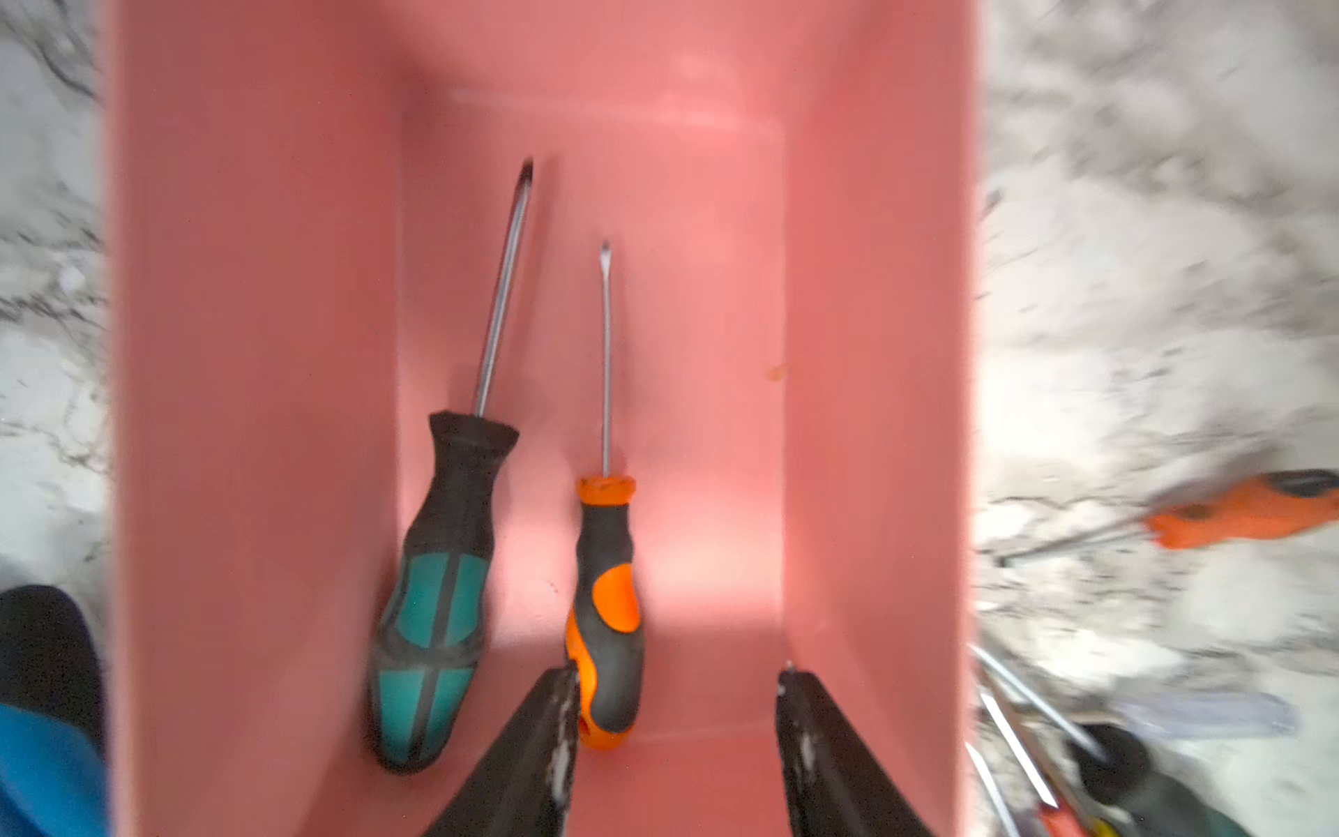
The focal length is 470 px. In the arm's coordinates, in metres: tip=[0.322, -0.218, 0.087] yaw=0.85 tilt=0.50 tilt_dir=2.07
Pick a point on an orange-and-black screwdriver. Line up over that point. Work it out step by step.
Orange-and-black screwdriver: at (608, 623)
Spot straight below the gripper: (637, 577)
Offset right in the picture ≈ -0.012 m
Offset up in the picture ≈ -0.006 m
Picture right, in the arm's axes = (cos(yaw), sin(yaw)) = (cos(0.85), sin(0.85)) = (0.660, 0.751)
Picture up, in the arm's axes = (-sin(yaw), cos(yaw)) = (-0.751, 0.660)
Move = offset right × picture right + offset up × picture up = -0.012 × (0.660, 0.751) + (-0.006) × (-0.751, 0.660) = (-0.003, -0.013) m
New position = tip + move = (0.322, -0.218) + (-0.003, -0.013) = (0.319, -0.231) m
Distance to move = √((-0.003)² + (-0.013)²) = 0.013 m
Lined up before the move (within 0.02 m)? 0.013 < 0.02, so yes
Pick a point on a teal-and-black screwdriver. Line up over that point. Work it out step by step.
Teal-and-black screwdriver: at (434, 616)
Spot straight below the gripper: (637, 577)
Offset right in the picture ≈ -0.059 m
Offset up in the picture ≈ 0.001 m
Picture right, in the arm's axes = (cos(yaw), sin(yaw)) = (cos(0.85), sin(0.85)) = (0.660, 0.751)
Picture up, in the arm's axes = (-sin(yaw), cos(yaw)) = (-0.751, 0.660)
Move = offset right × picture right + offset up × picture up = -0.059 × (0.660, 0.751) + 0.001 × (-0.751, 0.660) = (-0.040, -0.044) m
New position = tip + move = (0.322, -0.218) + (-0.040, -0.044) = (0.282, -0.262) m
Distance to move = √((-0.040)² + (-0.044)²) = 0.059 m
Lined up before the move (within 0.02 m)? 0.059 ≥ 0.02, so no
